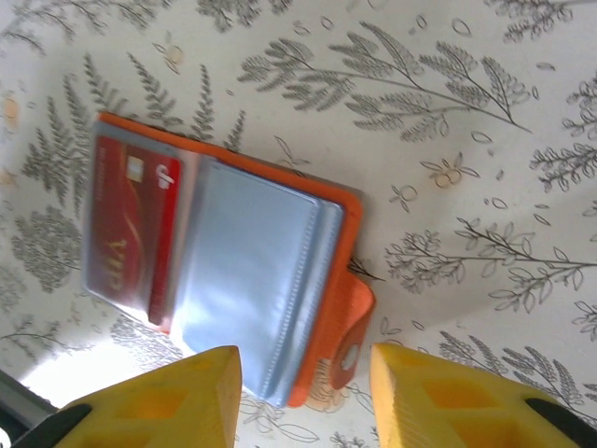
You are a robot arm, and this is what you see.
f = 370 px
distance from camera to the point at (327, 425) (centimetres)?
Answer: 16.9 centimetres
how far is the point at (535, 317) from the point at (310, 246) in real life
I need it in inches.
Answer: 3.3 inches
